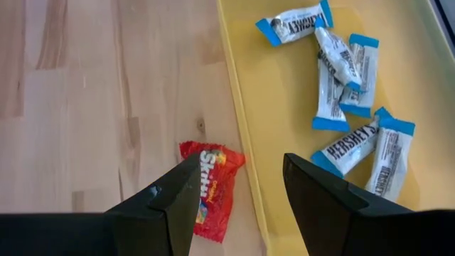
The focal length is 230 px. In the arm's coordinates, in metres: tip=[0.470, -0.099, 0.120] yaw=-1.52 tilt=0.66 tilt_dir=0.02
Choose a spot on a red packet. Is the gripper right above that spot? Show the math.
Red packet: pixel (210, 188)
Spot straight below the gripper: (234, 181)
Offset right in the picture ~ -0.022 m
Offset up in the picture ~ -0.007 m
Picture right, in the arm's axes = (cos(yaw), sin(yaw)) = (cos(-1.52), sin(-1.52)) = (0.051, -0.999)
Picture up, in the arm's axes = (-sin(yaw), cos(yaw)) = (0.999, 0.051)
Move = offset right * picture right + offset up * picture up = -0.022 * (0.051, -0.999) + (-0.007) * (0.999, 0.051) = (-0.008, 0.022) m
New position = tip + move = (0.470, -0.099) + (-0.008, 0.022) = (0.462, -0.077) m
Length of the move = sqrt((-0.008)**2 + 0.022**2) = 0.023 m
Lined up (within 0.02 m)? 0.023 >= 0.02, so no
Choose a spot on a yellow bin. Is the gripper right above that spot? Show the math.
Yellow bin: pixel (284, 121)
Spot straight below the gripper: (234, 181)
Offset right in the picture ~ 0.052 m
Offset up in the picture ~ 0.060 m
Picture right, in the arm's axes = (cos(yaw), sin(yaw)) = (cos(-1.52), sin(-1.52)) = (0.051, -0.999)
Picture up, in the arm's axes = (-sin(yaw), cos(yaw)) = (0.999, 0.051)
Move = offset right * picture right + offset up * picture up = 0.052 * (0.051, -0.999) + 0.060 * (0.999, 0.051) = (0.063, -0.049) m
New position = tip + move = (0.470, -0.099) + (0.063, -0.049) = (0.533, -0.148) m
Length of the move = sqrt(0.063**2 + (-0.049)**2) = 0.080 m
Lined up (within 0.02 m)? 0.080 >= 0.02, so no
